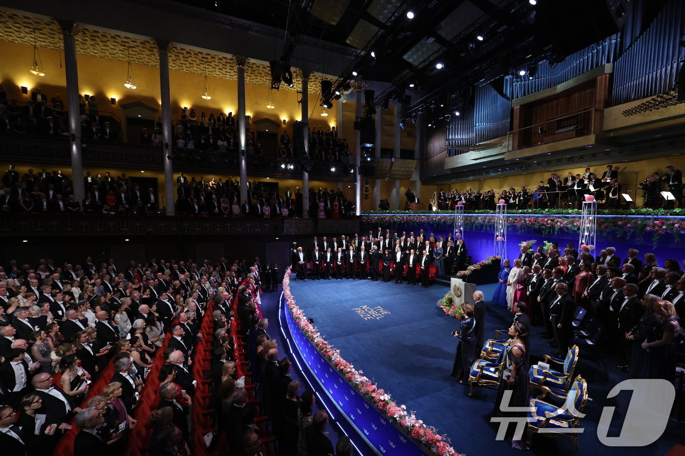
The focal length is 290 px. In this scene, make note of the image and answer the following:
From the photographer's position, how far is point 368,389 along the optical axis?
11.7 ft

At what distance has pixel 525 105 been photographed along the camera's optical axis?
46.9 feet

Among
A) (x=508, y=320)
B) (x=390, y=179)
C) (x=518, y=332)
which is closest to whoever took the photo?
(x=518, y=332)

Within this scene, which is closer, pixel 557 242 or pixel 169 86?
pixel 557 242

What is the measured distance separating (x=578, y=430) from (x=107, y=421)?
15.9ft

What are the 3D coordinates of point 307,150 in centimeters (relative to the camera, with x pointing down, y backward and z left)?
(-410, -1545, 187)

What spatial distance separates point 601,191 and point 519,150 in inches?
187

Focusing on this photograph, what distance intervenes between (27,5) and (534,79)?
21.6 meters

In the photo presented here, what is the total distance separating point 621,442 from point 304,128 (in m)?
15.2

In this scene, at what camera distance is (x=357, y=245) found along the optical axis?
1357 centimetres

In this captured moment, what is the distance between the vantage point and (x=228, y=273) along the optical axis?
9.51m

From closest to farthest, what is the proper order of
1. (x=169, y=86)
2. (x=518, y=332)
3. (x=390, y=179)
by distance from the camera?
(x=518, y=332) → (x=169, y=86) → (x=390, y=179)

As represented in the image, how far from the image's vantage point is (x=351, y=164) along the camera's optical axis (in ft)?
61.2

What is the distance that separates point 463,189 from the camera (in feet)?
65.8

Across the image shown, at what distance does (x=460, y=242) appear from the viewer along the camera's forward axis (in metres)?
12.1

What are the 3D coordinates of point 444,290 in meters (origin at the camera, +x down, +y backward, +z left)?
(2.26, -10.57, -3.68)

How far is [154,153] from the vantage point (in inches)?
553

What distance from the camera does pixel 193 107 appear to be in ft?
59.4

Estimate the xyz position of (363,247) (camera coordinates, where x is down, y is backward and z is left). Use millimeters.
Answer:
(867, -12984, -921)

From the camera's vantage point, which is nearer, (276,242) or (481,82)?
(481,82)

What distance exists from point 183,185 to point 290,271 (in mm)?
6786

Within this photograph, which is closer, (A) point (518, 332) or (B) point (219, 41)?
(A) point (518, 332)

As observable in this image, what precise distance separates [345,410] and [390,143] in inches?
780
